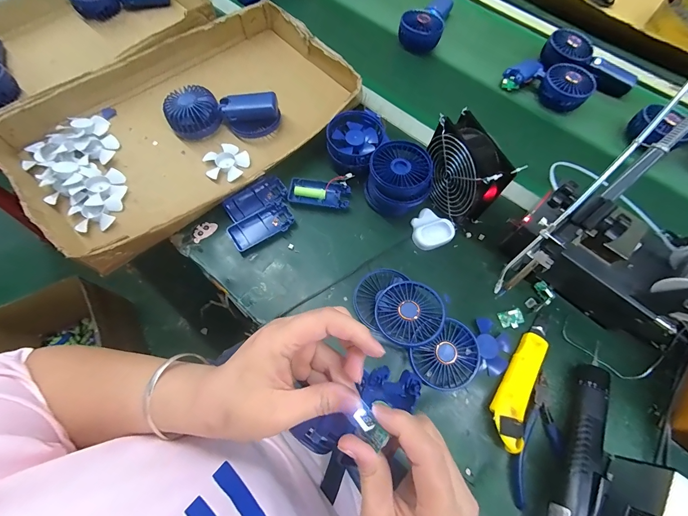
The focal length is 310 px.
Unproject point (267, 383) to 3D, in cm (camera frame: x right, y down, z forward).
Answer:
(-5.0, 8.1, 19.9)

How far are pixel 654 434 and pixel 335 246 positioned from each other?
45.1 cm

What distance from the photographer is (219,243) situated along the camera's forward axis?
456 millimetres

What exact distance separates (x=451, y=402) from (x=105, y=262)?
1.584 ft

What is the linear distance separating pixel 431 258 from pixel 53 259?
4.854 ft

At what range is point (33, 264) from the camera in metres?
1.203

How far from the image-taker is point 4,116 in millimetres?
453

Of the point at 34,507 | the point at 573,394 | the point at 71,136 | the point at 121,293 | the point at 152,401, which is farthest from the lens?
the point at 121,293

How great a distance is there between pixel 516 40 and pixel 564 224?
602 mm

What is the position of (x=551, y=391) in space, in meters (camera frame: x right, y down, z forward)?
(0.256, 0.166, 0.386)

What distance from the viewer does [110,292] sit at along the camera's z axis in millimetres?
1142

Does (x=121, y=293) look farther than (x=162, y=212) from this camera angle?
Yes

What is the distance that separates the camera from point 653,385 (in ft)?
1.278

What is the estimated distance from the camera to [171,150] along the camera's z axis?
0.515 metres

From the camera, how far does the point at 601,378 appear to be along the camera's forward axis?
1.243 feet

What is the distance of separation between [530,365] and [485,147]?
0.284 meters

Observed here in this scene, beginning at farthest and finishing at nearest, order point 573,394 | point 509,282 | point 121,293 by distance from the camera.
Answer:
point 121,293, point 573,394, point 509,282

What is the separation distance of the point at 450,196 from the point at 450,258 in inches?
3.57

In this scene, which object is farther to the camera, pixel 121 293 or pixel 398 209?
pixel 121 293

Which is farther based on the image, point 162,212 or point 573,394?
point 162,212

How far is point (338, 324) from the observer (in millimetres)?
202

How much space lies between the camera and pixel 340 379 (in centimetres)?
22.5

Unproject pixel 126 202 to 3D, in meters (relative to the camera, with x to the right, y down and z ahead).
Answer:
(-0.329, -0.083, 0.468)
